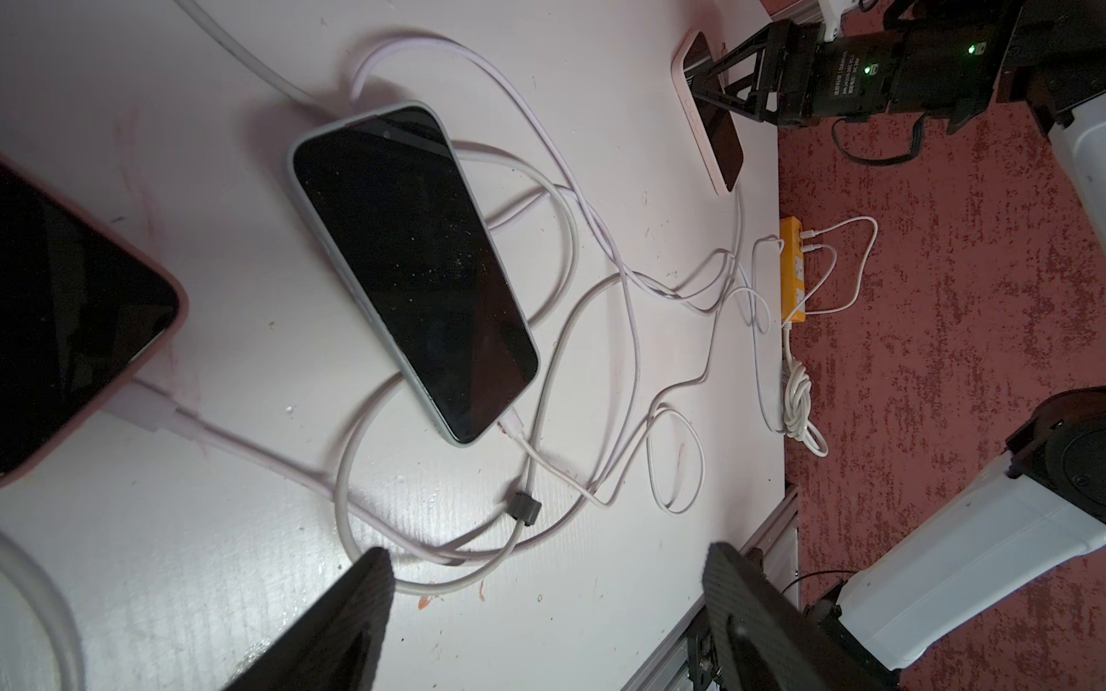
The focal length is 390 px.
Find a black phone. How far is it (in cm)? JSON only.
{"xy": [378, 178], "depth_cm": 16.9}
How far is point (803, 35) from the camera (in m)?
0.317
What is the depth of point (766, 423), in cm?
56.9
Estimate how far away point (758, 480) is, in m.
0.550
